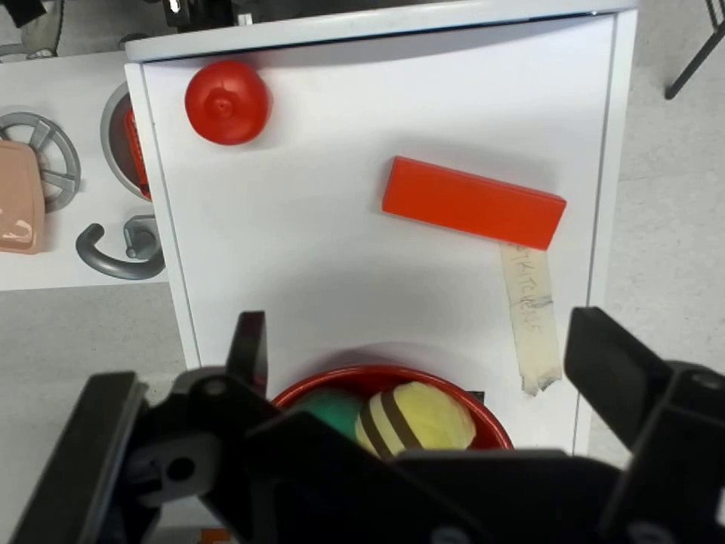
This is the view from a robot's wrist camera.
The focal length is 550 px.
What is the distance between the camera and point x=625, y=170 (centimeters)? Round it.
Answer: Around 111 cm.
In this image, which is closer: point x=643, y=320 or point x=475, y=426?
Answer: Point x=475, y=426.
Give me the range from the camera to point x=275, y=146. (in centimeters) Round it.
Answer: Around 30 cm.
